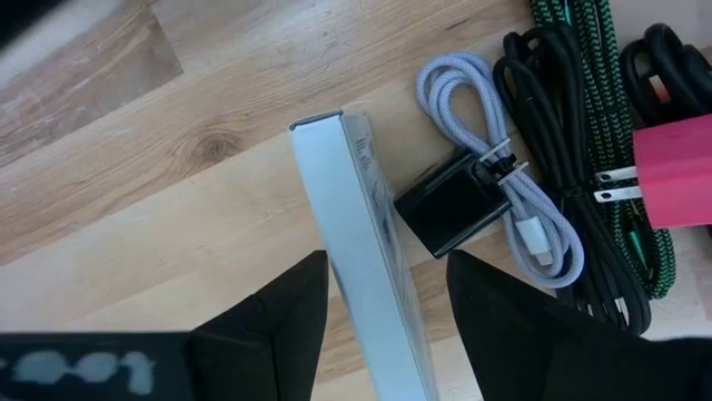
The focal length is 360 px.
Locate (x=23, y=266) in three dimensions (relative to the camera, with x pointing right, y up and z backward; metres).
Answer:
(-0.184, -0.034, -0.196)

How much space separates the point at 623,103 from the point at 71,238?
0.27 m

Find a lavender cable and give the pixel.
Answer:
[537, 198]

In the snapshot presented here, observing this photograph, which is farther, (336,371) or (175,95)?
(336,371)

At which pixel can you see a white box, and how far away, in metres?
(362, 245), 0.095 metres

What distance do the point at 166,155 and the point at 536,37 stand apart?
176 millimetres

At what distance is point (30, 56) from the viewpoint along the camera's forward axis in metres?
0.17

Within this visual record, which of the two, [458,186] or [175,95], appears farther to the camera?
[175,95]

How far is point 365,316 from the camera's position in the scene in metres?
0.10

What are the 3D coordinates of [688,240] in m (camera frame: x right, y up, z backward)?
(0.163, -0.018, -0.176)

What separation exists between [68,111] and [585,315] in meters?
0.22

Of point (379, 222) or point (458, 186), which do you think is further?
point (458, 186)

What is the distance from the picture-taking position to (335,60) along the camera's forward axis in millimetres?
164

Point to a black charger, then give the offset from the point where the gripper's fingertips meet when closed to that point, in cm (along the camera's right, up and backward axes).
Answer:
(451, 206), offset (2.7, 1.8, -3.6)

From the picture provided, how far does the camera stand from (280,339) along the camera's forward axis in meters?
0.06

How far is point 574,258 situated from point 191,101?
0.19 metres

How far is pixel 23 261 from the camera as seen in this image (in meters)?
0.20

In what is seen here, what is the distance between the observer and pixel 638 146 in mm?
137

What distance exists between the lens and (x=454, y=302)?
10.0 cm

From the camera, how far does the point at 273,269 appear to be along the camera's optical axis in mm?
191
